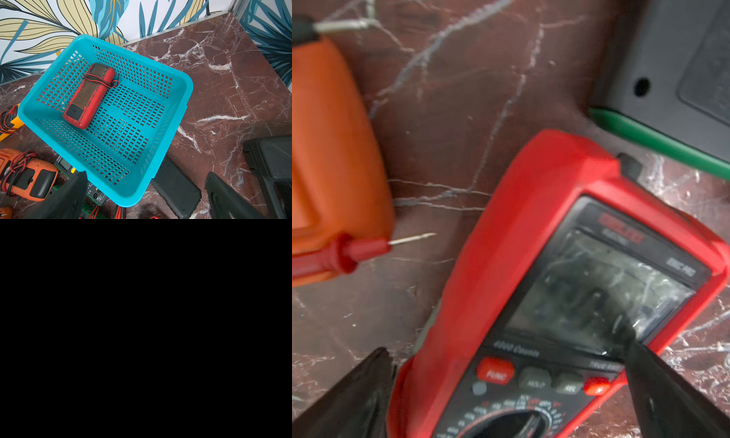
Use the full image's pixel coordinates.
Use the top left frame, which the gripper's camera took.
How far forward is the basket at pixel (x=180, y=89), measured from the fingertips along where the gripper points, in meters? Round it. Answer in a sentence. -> The remaining forward travel before the fingers are even with the basket at pixel (x=180, y=89) is 0.21 meters.
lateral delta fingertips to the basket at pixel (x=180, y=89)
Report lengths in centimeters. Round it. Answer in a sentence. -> With respect to the gripper tips, the lateral displacement of the basket at pixel (x=180, y=89) is 8 centimeters to the right.
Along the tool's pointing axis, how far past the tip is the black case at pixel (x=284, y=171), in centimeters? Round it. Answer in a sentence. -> Counting only the direction the gripper points, the black case at pixel (x=284, y=171) is ahead of the jaw tips by 9 centimeters.
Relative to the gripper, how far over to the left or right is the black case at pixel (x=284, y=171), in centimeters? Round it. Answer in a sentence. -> I need to move sideways to line up with the black case at pixel (x=284, y=171), and the move is 25 centimeters to the right.
